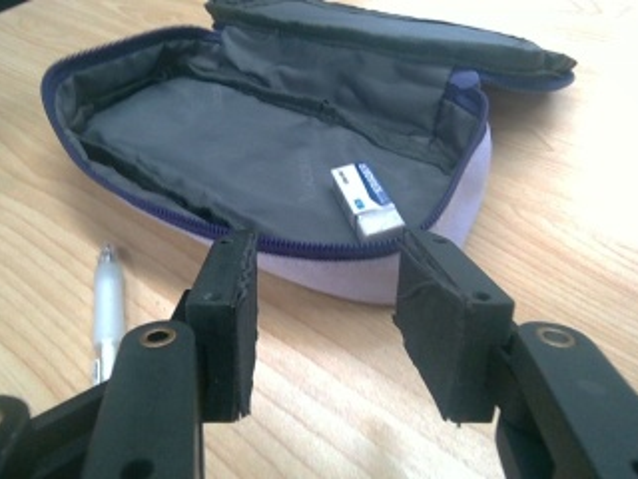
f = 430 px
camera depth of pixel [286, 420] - 14.3 cm
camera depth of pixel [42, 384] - 15.3 cm
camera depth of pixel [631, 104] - 24.9 cm
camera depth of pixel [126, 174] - 20.6 cm
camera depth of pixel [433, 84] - 21.1 cm
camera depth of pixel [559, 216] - 19.7 cm
